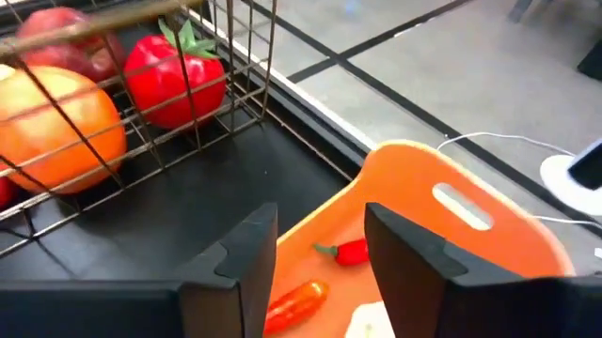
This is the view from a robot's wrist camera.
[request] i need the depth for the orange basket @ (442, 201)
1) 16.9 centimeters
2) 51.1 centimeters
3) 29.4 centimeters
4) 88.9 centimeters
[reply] 1) 16.9 centimeters
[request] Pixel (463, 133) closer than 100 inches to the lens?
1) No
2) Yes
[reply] 2) Yes
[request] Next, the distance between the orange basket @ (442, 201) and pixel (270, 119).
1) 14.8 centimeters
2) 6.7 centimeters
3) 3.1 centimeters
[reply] 1) 14.8 centimeters
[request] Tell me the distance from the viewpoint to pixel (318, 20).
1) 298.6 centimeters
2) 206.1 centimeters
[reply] 2) 206.1 centimeters
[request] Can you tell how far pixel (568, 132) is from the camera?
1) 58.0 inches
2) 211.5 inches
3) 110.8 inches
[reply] 1) 58.0 inches
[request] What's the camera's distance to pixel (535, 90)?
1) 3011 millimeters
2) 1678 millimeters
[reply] 2) 1678 millimeters
